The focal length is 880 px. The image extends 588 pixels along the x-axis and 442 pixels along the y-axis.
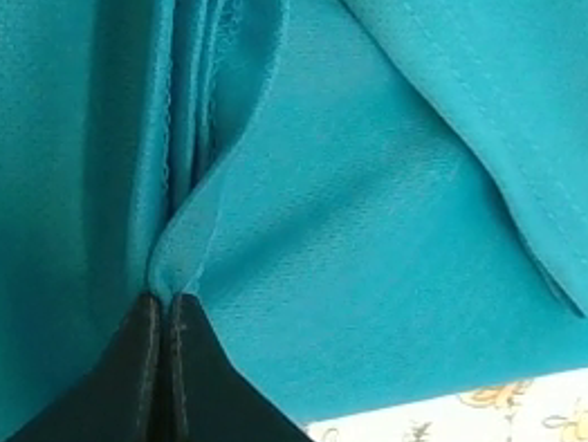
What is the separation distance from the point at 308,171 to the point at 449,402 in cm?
7.9

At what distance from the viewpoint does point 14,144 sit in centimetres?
15.7

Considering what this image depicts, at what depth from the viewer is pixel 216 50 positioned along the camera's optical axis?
167mm

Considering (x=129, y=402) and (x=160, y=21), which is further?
(x=160, y=21)

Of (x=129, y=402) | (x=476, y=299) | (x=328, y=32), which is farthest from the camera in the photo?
(x=476, y=299)

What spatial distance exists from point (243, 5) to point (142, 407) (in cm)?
9.6

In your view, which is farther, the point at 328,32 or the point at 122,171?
the point at 328,32

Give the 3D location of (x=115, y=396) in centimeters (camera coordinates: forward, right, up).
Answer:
(9.6, -2.0, -1.9)

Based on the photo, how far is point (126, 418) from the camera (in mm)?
90

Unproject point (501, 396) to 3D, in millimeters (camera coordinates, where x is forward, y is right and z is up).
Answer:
(240, 53, -45)

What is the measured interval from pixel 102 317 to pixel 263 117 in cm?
5.3

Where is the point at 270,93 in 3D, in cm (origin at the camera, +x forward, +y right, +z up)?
(18.2, -0.5, 2.6)

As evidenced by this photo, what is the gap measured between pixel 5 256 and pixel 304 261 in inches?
2.49

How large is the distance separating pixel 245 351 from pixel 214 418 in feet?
0.321

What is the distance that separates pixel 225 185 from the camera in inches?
7.12

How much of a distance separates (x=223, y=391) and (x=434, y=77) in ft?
0.364

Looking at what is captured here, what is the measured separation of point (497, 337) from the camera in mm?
225

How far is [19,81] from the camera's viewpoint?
15.4 centimetres

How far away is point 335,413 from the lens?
0.206 m

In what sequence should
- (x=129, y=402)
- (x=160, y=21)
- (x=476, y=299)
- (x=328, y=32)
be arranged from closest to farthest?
(x=129, y=402), (x=160, y=21), (x=328, y=32), (x=476, y=299)

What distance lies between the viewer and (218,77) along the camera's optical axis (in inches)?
6.60

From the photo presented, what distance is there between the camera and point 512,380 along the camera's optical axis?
231mm

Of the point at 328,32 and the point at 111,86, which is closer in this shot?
the point at 111,86
